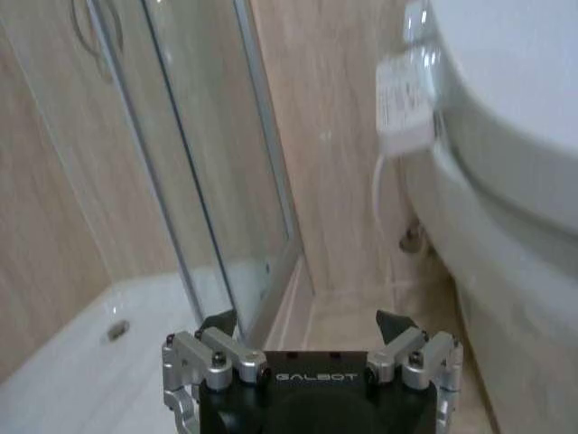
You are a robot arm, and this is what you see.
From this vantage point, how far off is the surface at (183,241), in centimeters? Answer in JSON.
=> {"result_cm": 59.6}
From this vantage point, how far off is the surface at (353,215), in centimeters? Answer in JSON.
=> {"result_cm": 95.1}
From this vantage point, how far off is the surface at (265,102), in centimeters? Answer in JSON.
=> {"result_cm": 87.8}
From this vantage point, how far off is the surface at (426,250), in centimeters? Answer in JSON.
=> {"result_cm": 92.4}
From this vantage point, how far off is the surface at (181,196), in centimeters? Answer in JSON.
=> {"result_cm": 60.5}
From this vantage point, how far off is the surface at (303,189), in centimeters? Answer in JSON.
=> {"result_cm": 96.7}
